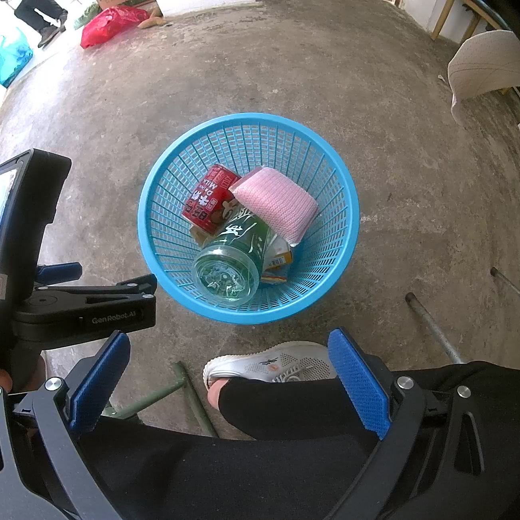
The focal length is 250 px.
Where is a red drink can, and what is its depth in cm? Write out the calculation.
Location: (209, 206)
Edge pixels: (196, 225), (231, 171)
Span in pixels = √((231 − 196)² + (225 − 171)²) = 64 px
Physical span ≈ 8.6 cm
Distance from the camera = focal length × physical span ÷ span in pixels = 250 × 8.6 ÷ 64 = 33.6 cm
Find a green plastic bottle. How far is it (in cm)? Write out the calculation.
Location: (226, 271)
Edge pixels: (212, 240), (259, 281)
Span in pixels = √((259 − 212)² + (281 − 240)²) = 62 px
Physical span ≈ 6.3 cm
Distance from the camera = focal length × physical span ÷ span in pixels = 250 × 6.3 ÷ 62 = 25.4 cm
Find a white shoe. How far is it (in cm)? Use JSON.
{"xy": [286, 362], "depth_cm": 39.0}
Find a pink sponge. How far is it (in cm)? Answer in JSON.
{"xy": [266, 192], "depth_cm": 29.3}
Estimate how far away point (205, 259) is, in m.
0.24
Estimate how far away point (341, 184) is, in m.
0.25
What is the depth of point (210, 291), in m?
0.26
